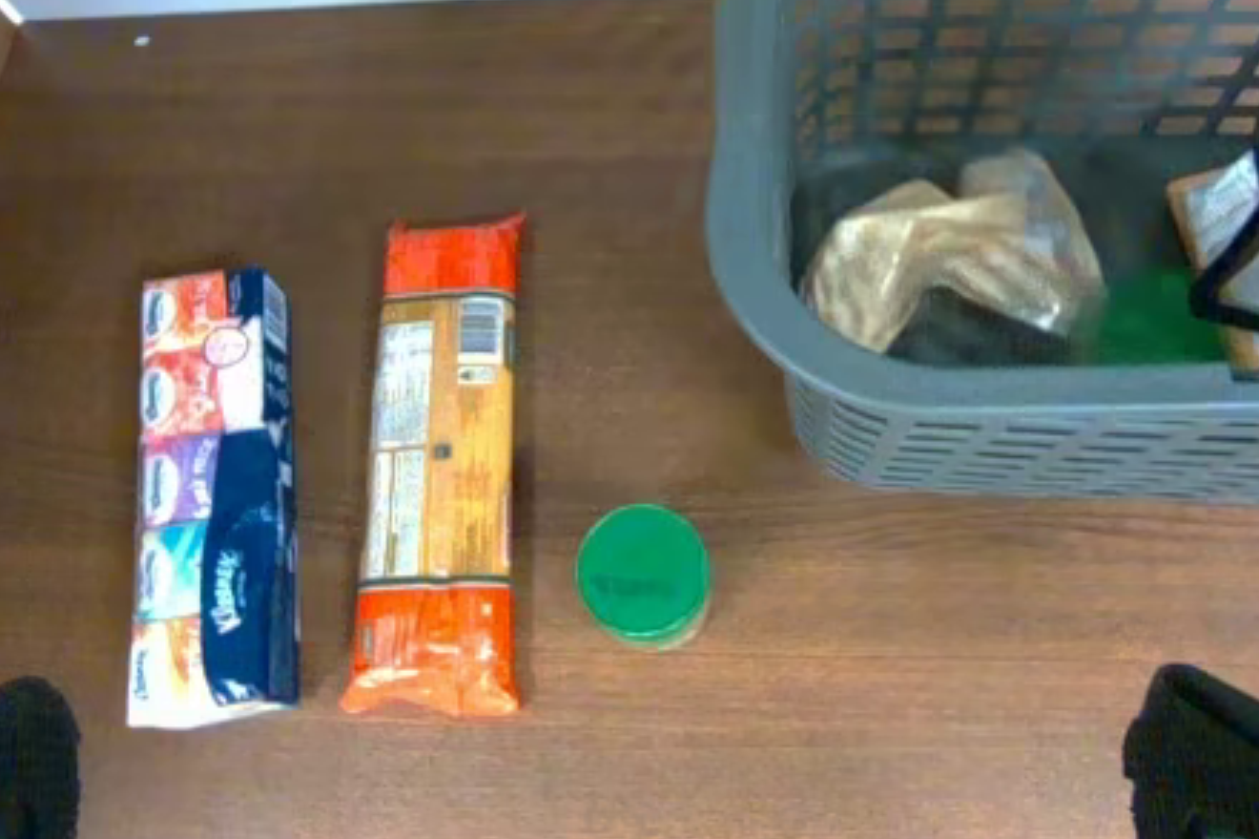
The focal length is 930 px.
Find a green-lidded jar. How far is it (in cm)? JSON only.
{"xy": [642, 562], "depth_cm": 46.1}
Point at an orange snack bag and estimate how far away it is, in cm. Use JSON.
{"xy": [433, 617], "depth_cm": 51.2}
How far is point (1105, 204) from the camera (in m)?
0.568
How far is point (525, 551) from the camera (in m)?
0.551
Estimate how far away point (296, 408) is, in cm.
59.5
